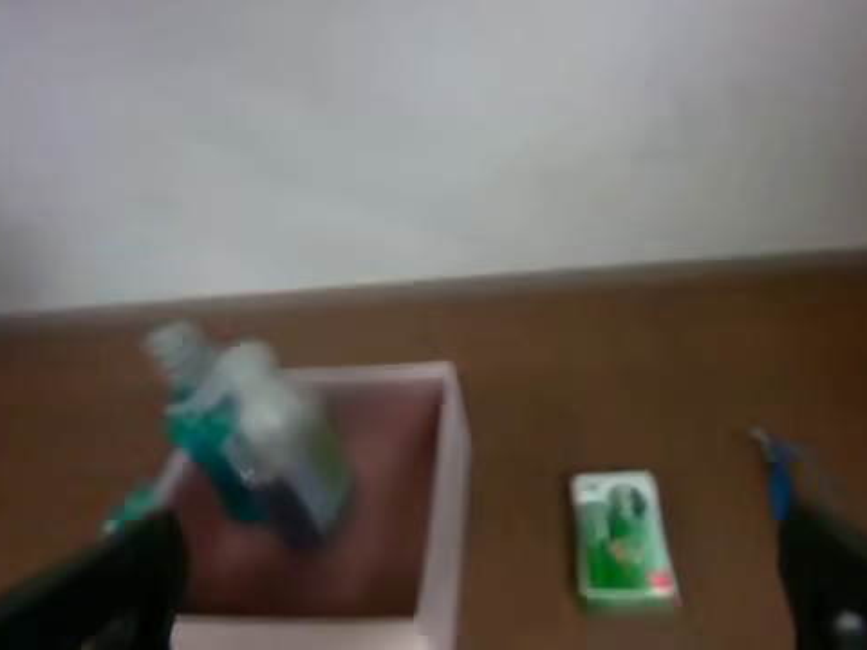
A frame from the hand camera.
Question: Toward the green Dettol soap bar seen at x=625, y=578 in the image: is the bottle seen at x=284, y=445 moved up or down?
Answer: Down

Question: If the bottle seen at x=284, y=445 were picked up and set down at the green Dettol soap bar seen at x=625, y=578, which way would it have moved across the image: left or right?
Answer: Right

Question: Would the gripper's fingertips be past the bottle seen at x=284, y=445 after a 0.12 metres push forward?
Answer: No

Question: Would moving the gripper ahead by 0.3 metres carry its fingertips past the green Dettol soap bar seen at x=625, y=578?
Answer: Yes

